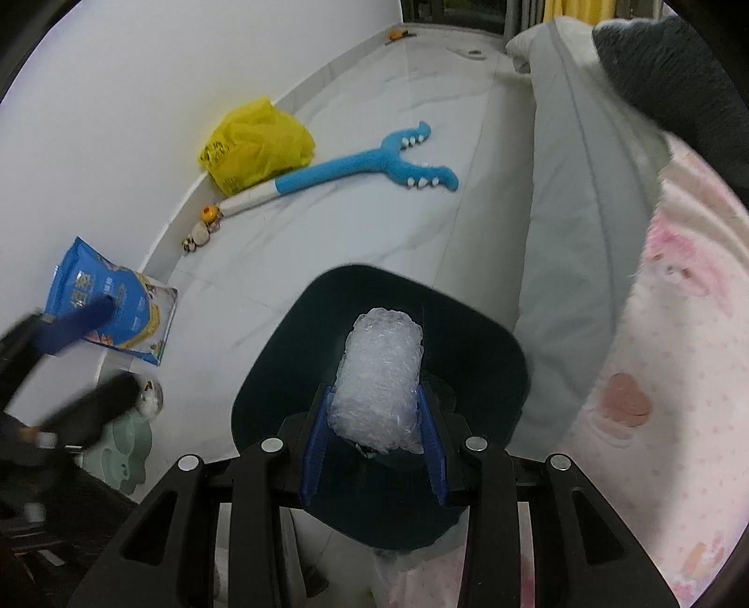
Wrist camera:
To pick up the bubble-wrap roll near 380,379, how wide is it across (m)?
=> I'd put it at 0.034 m.
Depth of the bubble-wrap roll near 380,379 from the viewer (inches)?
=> Close to 4.3 in.
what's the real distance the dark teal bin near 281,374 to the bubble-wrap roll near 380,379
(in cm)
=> It comes to 20.4 cm.
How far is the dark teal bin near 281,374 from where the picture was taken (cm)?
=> Roughly 28.4 cm.
